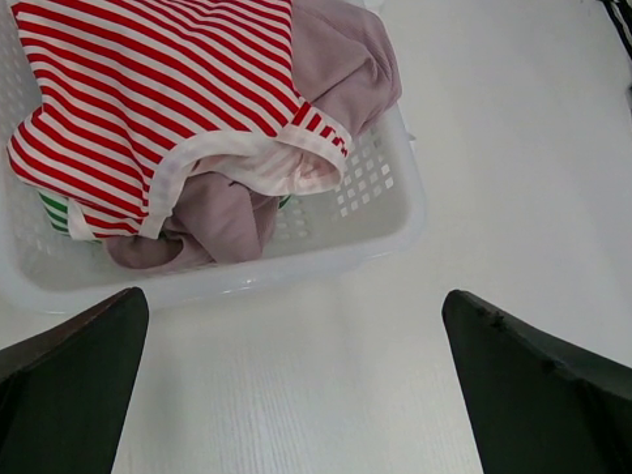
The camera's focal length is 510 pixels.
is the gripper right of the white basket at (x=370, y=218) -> no
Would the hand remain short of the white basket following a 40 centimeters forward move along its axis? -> no
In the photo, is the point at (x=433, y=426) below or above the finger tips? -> below
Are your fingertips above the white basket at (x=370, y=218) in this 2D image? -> no
